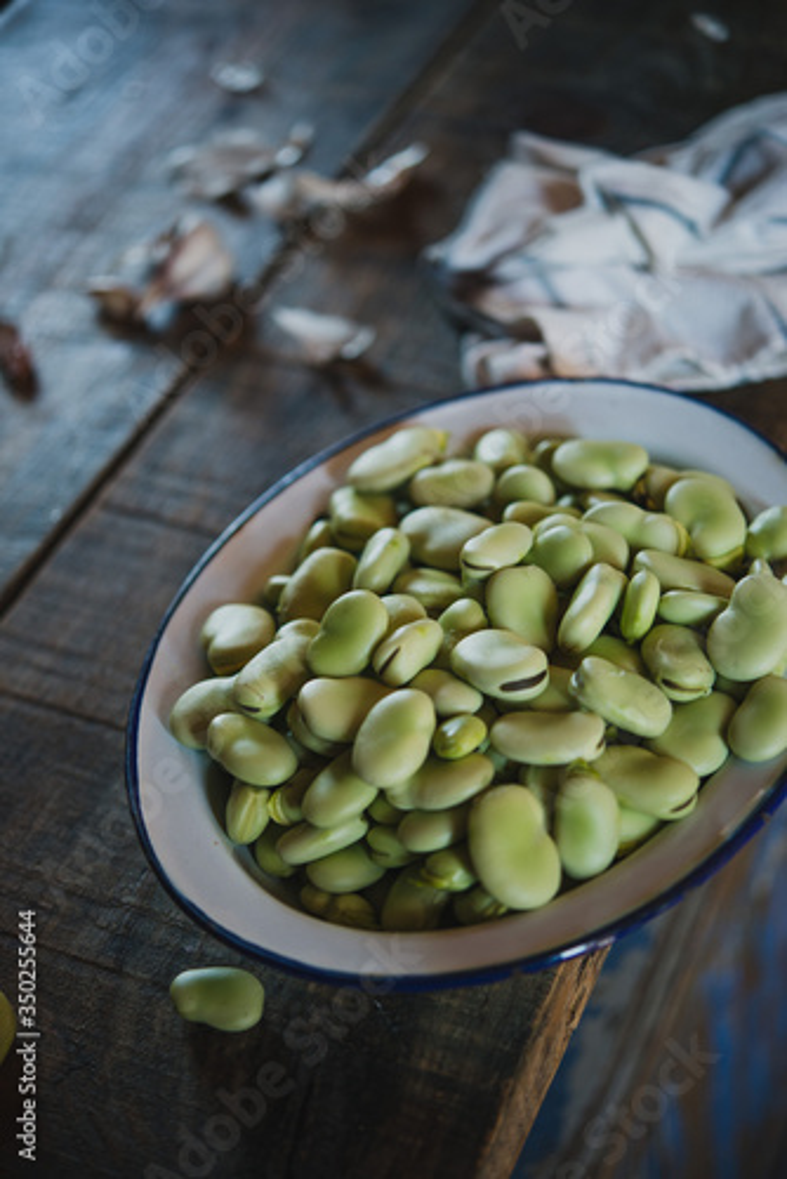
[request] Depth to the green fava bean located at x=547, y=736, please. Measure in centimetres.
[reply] 37.0 cm
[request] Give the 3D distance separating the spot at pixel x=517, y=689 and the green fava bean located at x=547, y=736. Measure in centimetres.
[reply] 1.5 cm
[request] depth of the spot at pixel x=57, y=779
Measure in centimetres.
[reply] 46.0 cm
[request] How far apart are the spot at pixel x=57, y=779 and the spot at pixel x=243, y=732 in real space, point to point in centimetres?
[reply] 8.7 cm
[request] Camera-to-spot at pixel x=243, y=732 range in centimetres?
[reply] 39.6 cm
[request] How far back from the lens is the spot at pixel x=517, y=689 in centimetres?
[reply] 37.9 cm
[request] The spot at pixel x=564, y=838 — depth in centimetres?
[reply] 36.8 cm
